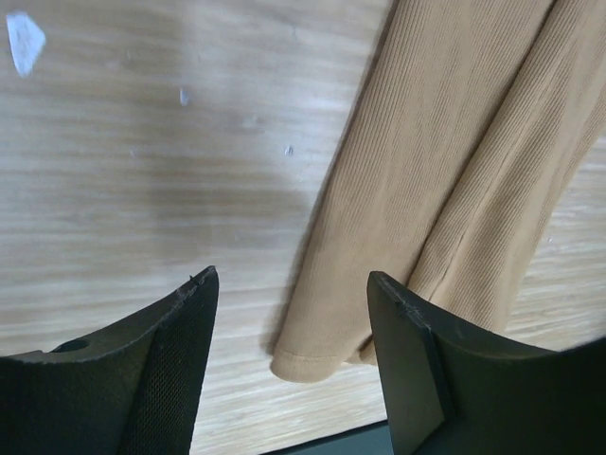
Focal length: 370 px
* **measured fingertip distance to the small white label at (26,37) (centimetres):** 11.6
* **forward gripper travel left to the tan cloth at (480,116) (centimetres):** 8.0
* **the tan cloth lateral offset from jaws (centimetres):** 9.3 to the right
